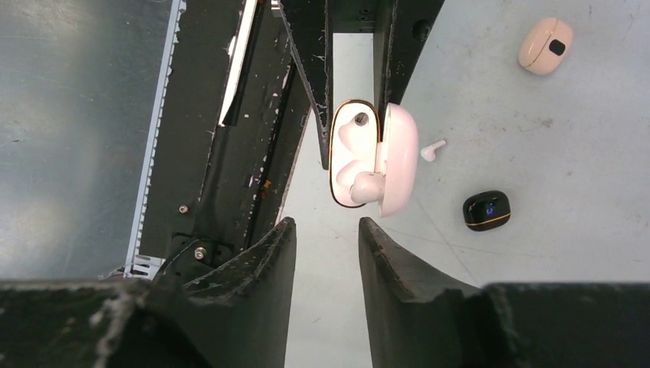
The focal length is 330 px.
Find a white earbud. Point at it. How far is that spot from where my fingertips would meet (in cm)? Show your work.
Where the fingertips would meet: pixel (326, 224), depth: about 14.9 cm
White earbud: pixel (366, 191), depth: about 15.1 cm
Forward = object depth - fingertip depth = 15.1 - 14.9 = 0.2 cm
Right of the fingertips: about 1.8 cm
Down from the fingertips: about -1.5 cm
Straight-line distance = sqrt(forward^2 + right^2 + down^2) = sqrt(0.2^2 + 1.8^2 + (-1.5)^2) = 2.4 cm
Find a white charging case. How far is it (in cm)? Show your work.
Pixel: (373, 149)
Edges: (329, 153), (416, 163)
Size in the image = sqrt((416 - 329)^2 + (163 - 153)^2) = 88 px
Actual size: about 4.1 cm
Distance = focal length * actual size / size in the image = 330 * 4.1 / 88 = 15.4 cm
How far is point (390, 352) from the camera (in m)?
0.078
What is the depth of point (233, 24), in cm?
33.7
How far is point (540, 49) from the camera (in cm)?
33.8
